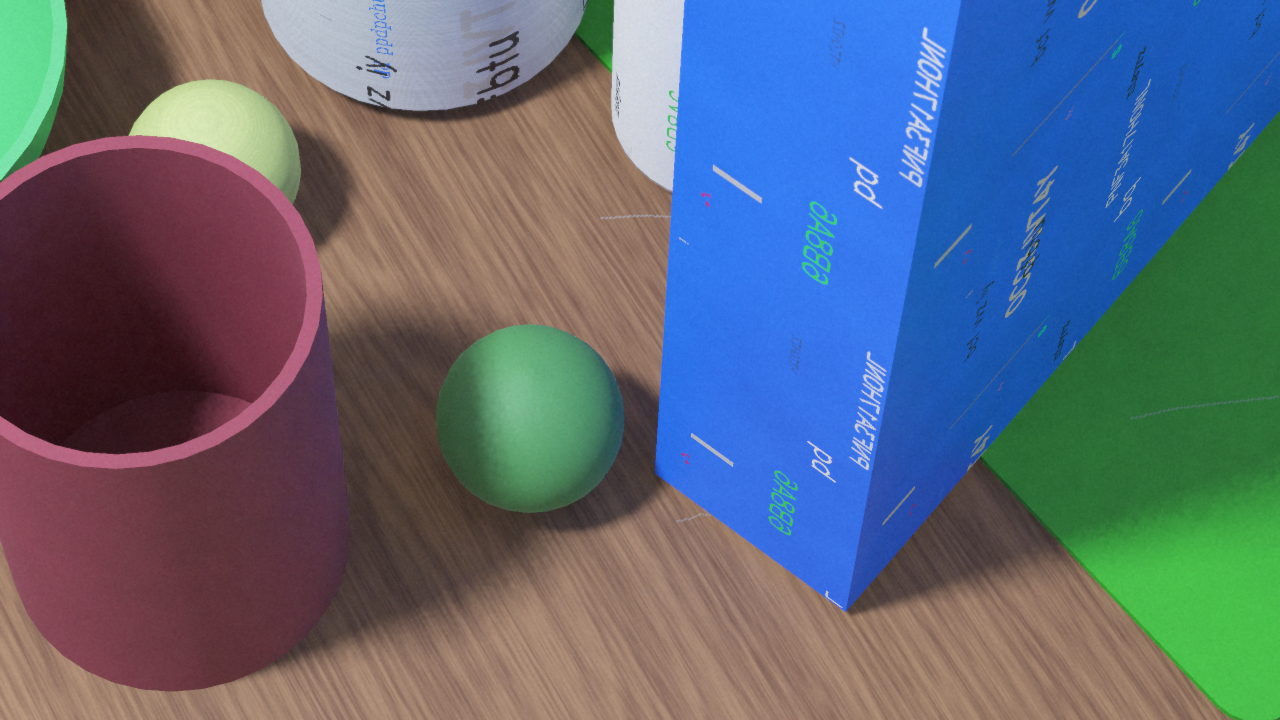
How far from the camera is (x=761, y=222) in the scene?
59.2 cm

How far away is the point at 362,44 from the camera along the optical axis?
727mm

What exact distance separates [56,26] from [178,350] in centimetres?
7.7

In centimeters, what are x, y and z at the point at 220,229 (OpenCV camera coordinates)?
(-8.5, -2.6, 64.9)

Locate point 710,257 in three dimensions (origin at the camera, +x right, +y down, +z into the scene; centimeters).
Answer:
(1.4, -2.0, 61.6)

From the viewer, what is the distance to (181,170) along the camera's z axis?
2.078 ft

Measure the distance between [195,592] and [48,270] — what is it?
2.86 inches

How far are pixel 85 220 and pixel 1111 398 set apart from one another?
0.23 metres

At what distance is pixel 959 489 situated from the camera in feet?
2.33

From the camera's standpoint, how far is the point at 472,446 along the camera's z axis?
67.7 centimetres

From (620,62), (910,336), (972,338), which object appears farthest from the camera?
(620,62)

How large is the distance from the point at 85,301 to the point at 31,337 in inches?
0.55

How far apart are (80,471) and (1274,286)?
289 mm

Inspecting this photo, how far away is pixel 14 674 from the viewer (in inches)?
26.86

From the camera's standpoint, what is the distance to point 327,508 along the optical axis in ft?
2.17

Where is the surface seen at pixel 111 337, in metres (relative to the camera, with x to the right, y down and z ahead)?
(-0.113, -0.005, 0.686)

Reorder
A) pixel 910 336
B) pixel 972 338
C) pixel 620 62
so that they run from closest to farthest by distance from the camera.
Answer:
1. pixel 910 336
2. pixel 972 338
3. pixel 620 62

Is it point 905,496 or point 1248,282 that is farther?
point 1248,282

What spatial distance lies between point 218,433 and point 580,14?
198mm

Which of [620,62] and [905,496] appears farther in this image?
[620,62]

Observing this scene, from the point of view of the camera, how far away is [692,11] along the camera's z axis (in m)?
0.56

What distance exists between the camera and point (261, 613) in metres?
0.66
